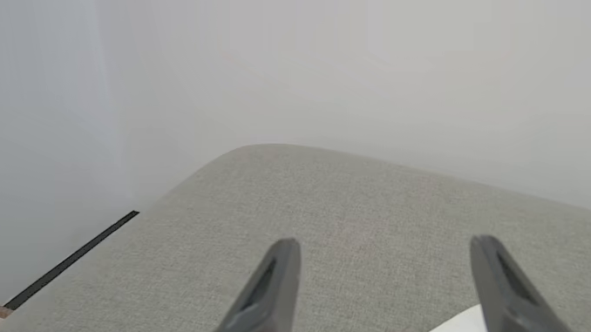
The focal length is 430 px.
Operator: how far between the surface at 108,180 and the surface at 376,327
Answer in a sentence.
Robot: The direct distance between the surface at 108,180 and the surface at 376,327 works out to 74.5 cm.
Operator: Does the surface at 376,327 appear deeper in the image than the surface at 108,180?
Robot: No
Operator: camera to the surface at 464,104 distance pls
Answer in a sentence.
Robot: From where the picture was taken, the surface at 464,104 is about 56.6 cm away.
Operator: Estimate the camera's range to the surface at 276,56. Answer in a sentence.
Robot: The camera sees the surface at 276,56 at a depth of 65.3 cm.
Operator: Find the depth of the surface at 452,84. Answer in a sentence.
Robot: Relative to the camera, the surface at 452,84 sits at a depth of 56.0 cm.
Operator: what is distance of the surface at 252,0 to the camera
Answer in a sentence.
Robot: The surface at 252,0 sits 63.1 cm from the camera.
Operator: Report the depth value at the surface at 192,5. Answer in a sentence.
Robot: Relative to the camera, the surface at 192,5 sits at a depth of 67.5 cm.
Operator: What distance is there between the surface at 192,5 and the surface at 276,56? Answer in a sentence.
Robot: A straight line from the surface at 192,5 to the surface at 276,56 would be 14.3 cm long.
